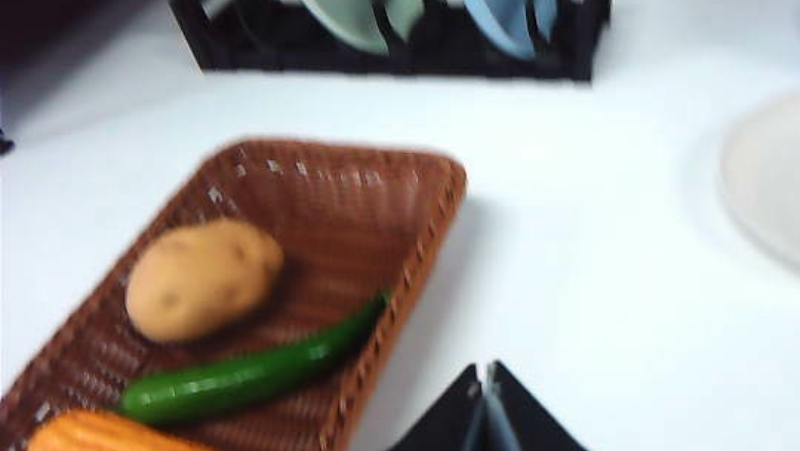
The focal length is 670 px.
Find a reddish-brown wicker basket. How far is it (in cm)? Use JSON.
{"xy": [360, 217], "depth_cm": 46.5}
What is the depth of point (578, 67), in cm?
56.4
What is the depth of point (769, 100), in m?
0.486
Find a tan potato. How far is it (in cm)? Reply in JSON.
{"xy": [202, 276], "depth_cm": 36.9}
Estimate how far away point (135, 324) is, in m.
0.370
